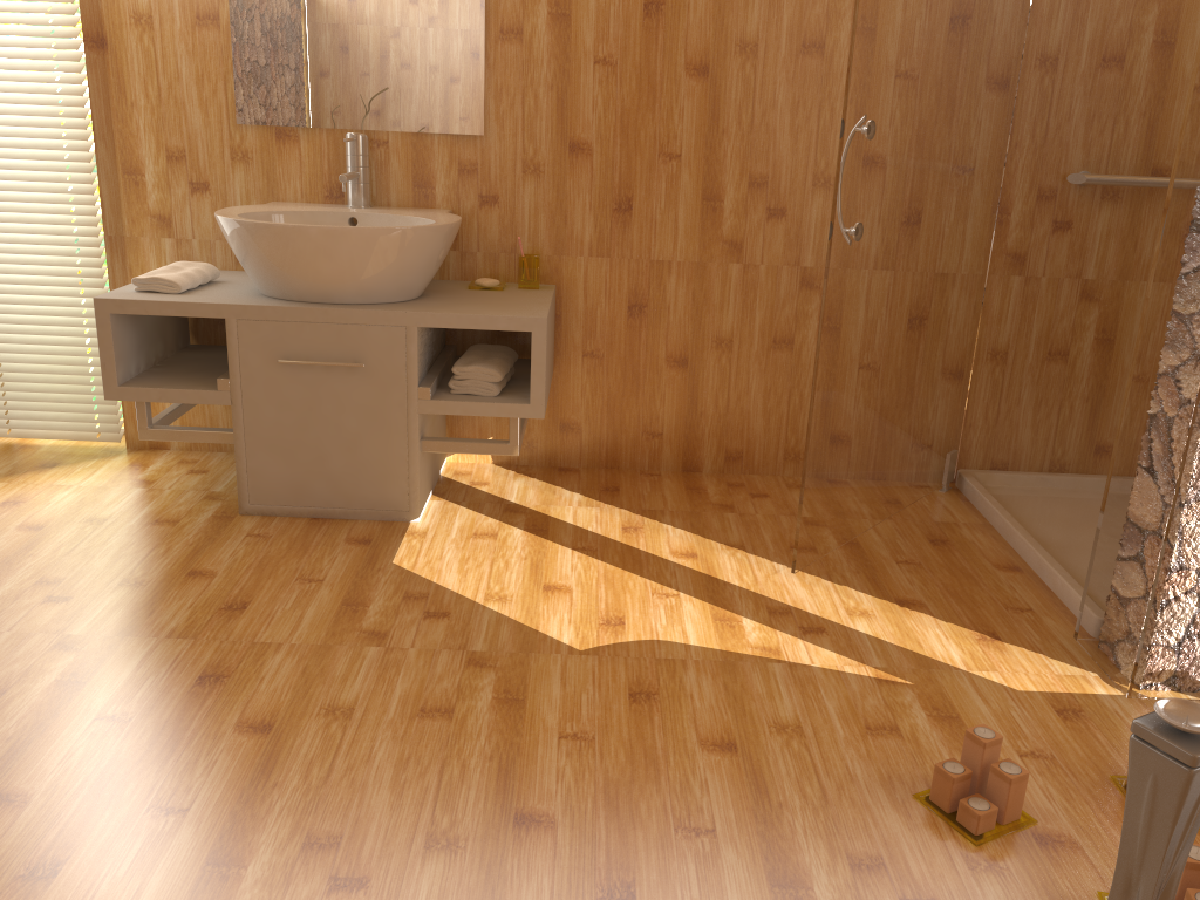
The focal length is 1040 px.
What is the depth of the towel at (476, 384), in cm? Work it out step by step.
Edges: (447, 384), (513, 375)
Physical size ≈ 18.2 cm
Size in pixels = √((513 − 447)² + (384 − 375)²) = 67 px
Distance = focal length × physical size / size in pixels = 1040 × 18.2 / 67 = 282.5 cm
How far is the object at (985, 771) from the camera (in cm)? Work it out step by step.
Edges: (940, 761), (1025, 828)
Physical size ≈ 17.8 cm
Size in pixels = √((1025 − 940)² + (828 − 761)²) = 108 px
Distance = focal length × physical size / size in pixels = 1040 × 17.8 / 108 = 171.4 cm
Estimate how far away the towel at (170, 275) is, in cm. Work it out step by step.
Edges: (138, 291), (214, 265)
Physical size ≈ 21.5 cm
Size in pixels = √((214 − 138)² + (291 − 265)²) = 80 px
Distance = focal length × physical size / size in pixels = 1040 × 21.5 / 80 = 279.5 cm
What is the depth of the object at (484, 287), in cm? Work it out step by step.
Edges: (467, 285), (506, 286)
Physical size ≈ 11.0 cm
Size in pixels = √((506 − 467)² + (286 − 285)²) = 39 px
Distance = focal length × physical size / size in pixels = 1040 × 11.0 / 39 = 293.3 cm
